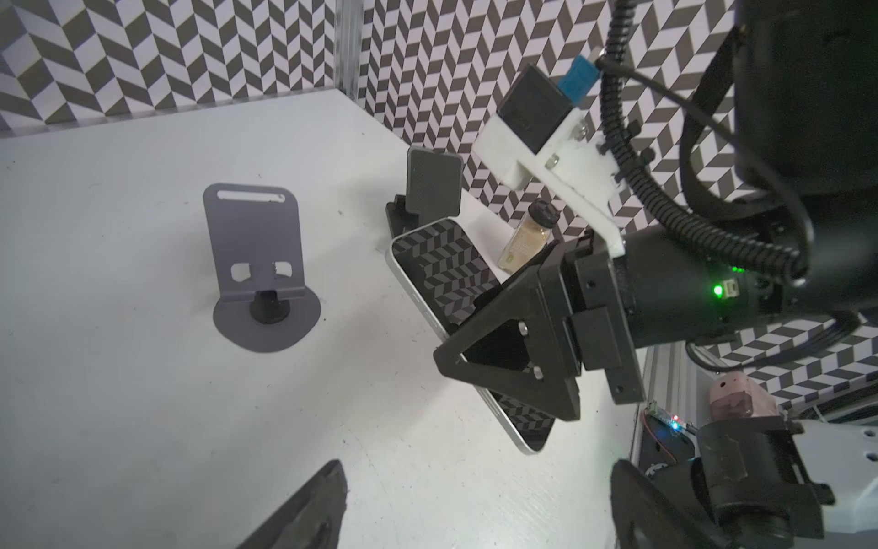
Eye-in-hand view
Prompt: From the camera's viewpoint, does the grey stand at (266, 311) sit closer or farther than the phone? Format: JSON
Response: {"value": "farther"}

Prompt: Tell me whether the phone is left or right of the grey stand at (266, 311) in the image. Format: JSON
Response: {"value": "right"}

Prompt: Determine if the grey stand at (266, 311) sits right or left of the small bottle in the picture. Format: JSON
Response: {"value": "left"}

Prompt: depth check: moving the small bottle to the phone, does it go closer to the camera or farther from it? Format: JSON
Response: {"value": "closer"}

